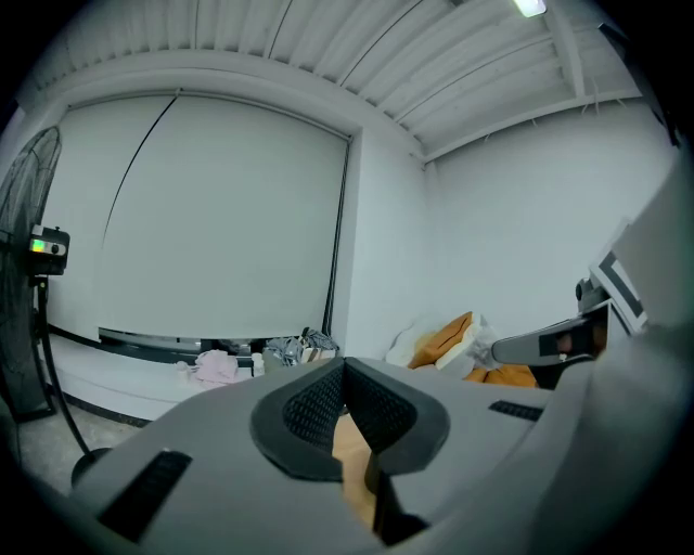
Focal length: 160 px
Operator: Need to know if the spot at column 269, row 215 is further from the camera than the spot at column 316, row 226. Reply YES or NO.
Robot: NO
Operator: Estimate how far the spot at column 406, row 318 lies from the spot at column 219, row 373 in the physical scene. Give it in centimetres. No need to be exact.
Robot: 143 centimetres
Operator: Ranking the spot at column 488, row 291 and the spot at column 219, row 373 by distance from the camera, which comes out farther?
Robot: the spot at column 488, row 291
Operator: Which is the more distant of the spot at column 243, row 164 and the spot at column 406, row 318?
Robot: the spot at column 406, row 318
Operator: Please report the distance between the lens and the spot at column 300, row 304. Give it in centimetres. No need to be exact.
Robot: 116 centimetres
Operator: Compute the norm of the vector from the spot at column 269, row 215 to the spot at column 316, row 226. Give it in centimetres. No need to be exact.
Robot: 35 centimetres
